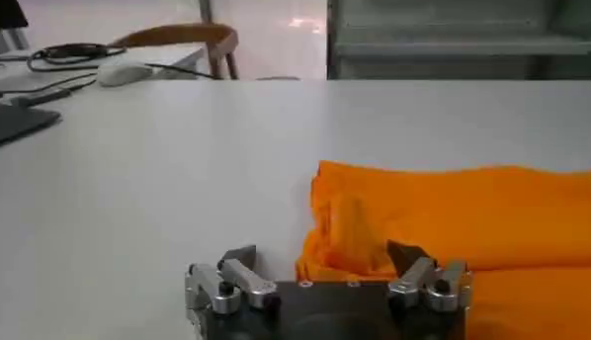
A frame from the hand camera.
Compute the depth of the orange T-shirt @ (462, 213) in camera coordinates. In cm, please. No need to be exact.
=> 25 centimeters, roughly.
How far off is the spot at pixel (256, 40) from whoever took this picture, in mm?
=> Maybe 1824 millimeters.
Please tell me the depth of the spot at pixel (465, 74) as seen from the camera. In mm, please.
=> I'd estimate 1510 millimeters.
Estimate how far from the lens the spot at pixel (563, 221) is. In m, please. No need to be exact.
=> The camera is 0.24 meters from the spot at pixel (563, 221).
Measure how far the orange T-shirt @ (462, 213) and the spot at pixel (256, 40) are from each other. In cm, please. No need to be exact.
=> Just about 178 centimeters.
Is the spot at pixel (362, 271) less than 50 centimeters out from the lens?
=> Yep
